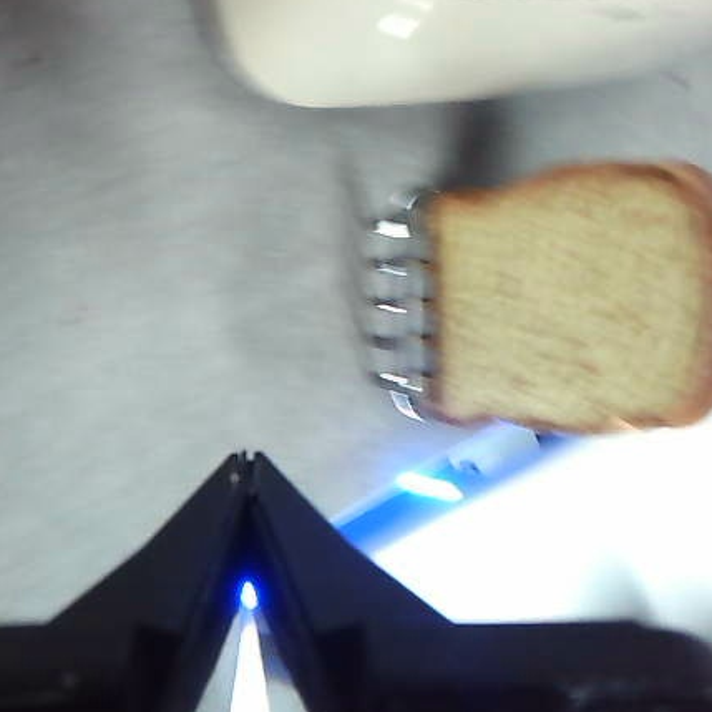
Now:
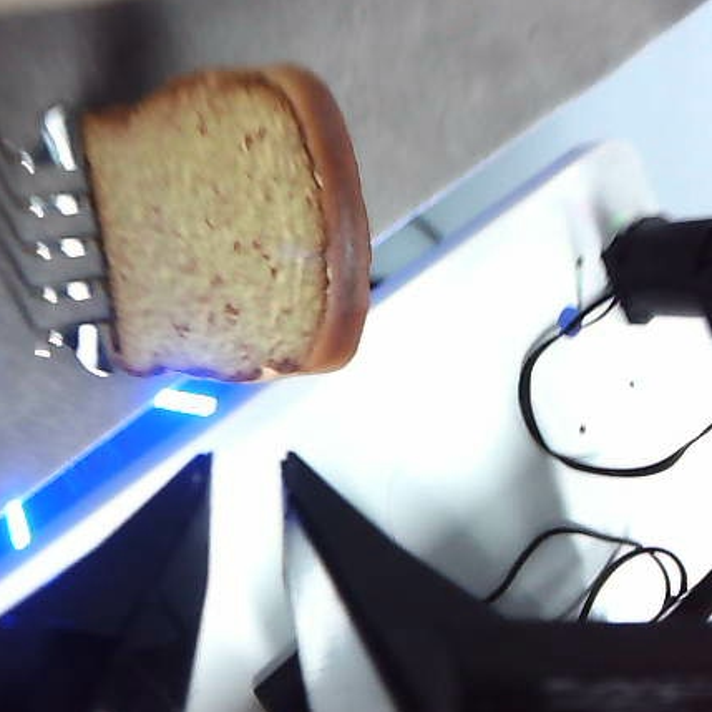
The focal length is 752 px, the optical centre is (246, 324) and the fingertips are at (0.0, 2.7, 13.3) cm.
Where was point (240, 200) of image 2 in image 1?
[622, 276]
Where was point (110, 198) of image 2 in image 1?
[459, 266]
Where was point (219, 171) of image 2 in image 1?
[601, 250]
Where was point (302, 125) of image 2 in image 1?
out of view
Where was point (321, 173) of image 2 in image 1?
out of view
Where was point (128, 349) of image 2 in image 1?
[447, 398]
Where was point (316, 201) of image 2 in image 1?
out of view
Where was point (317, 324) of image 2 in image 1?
[704, 390]
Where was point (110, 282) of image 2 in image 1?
[436, 339]
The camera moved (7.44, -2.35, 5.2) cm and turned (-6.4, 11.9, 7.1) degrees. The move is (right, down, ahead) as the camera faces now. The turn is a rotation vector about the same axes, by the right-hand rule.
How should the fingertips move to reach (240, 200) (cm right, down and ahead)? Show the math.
In image 1: (622, 276)
Lens distortion: small
Without the rotation = (622, 276) rotated by (6.4, -11.9, -7.1) degrees = (434, 163)
Parallax in x = 434 − 240 = 194 px
Pixels from centre = 434 − 246 = 188 px
Depth = (focal length × move right − pixels from centre × move ahead) / parallax = (752 × 7.44 − 188 × 5.2) / 194 = (5594.88 − 977.6) / 194 = 4617.28 / 194 = 23.8 cm
Right of the camera = (x − centre x) × depth / focal length = (240 − 246) × 23.8 / 752 = -0.2 cm
Down from the camera = (y − centre y) × depth / focal length = (200 − 324) × 23.8 / 752 = -3.9 cm
Offset = (right, down, depth) − fingertips = (-0.2, -3.9, 23.8) − (0.0, 2.7, 13.3) = (-0.2, -6.6, 10.5) cm
Between the fingers? no
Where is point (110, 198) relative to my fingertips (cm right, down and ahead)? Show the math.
In image 1: (459, 266)
Lens distortion: small
Without the rotation = (459, 266) rotated by (6.4, -11.9, -7.1) degrees = (286, 168)
Parallax in x = 286 − 110 = 176 px
Pixels from centre = 286 − 246 = 40 px
Depth = (focal length × move right − pixels from centre × move ahead) / parallax = (752 × 7.44 − 40 × 5.2) / 176 = (5594.88 − 208) / 176 = 5386.88 / 176 = 30.6 cm
Right of the camera = (x − centre x) × depth / focal length = (110 − 246) × 30.6 / 752 = -5.5 cm
Down from the camera = (y − centre y) × depth / focal length = (198 − 324) × 30.6 / 752 = -5.1 cm
Offset = (right, down, depth) − fingertips = (-5.5, -5.1, 30.6) − (0.0, 2.7, 13.3) = (-5.5, -7.8, 17.3) cm
Between the fingers? no
